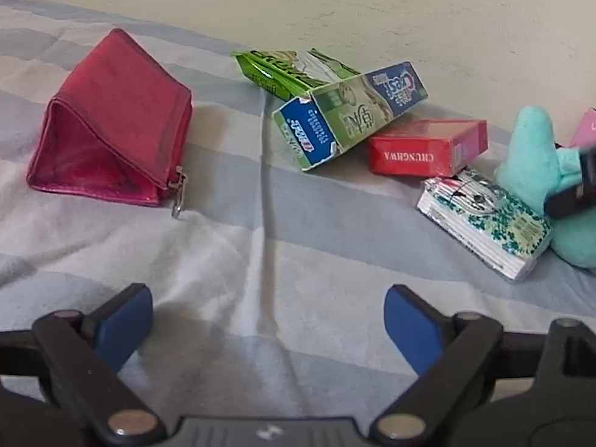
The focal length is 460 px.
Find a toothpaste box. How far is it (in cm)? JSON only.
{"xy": [323, 121], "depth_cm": 24.6}
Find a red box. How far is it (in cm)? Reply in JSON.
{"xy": [424, 149], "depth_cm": 25.6}
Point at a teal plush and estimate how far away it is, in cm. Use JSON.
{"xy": [590, 240], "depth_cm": 21.8}
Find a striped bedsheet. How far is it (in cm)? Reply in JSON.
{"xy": [276, 270], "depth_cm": 19.2}
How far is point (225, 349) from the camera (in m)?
0.152
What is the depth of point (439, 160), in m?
0.252
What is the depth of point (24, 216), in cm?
17.8
